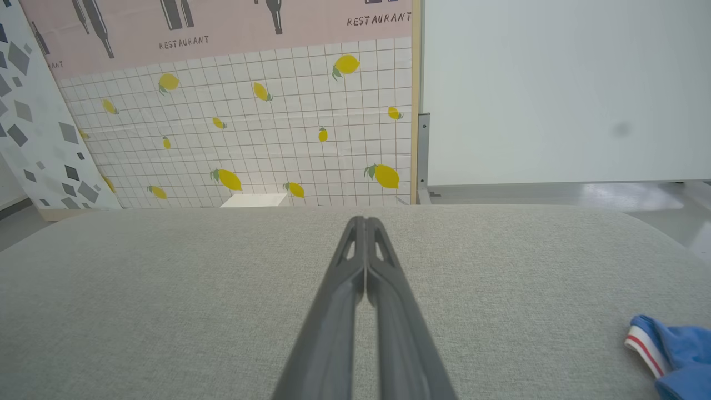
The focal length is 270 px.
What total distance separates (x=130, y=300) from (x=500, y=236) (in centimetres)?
44.3

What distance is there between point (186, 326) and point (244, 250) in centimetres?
11.6

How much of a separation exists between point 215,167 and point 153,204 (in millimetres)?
389

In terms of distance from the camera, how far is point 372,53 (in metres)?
0.778

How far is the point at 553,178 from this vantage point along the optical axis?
1.052m

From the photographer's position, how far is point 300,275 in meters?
0.309

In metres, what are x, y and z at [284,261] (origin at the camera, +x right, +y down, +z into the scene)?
(-0.087, 0.077, 0.332)

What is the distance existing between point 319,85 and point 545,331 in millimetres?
809

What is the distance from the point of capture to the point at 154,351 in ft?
0.778

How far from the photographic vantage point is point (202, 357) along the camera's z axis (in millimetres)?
230

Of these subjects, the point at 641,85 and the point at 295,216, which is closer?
the point at 295,216

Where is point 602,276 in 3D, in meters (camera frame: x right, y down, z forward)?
(0.256, 0.081, 0.278)

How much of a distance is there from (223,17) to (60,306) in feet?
2.651

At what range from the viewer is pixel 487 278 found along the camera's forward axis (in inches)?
11.23

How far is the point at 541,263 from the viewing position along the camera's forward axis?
30.0cm

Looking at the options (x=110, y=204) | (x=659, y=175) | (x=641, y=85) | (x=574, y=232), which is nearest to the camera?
(x=574, y=232)

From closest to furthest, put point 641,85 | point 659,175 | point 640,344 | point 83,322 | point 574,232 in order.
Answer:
point 640,344, point 83,322, point 574,232, point 641,85, point 659,175

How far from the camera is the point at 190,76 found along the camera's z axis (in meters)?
0.866

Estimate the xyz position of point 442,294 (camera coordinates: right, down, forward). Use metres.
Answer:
(0.085, 0.095, 0.270)

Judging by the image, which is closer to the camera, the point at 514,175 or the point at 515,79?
the point at 515,79

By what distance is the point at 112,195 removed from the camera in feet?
3.807

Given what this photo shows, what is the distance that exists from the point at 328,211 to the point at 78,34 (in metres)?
1.101
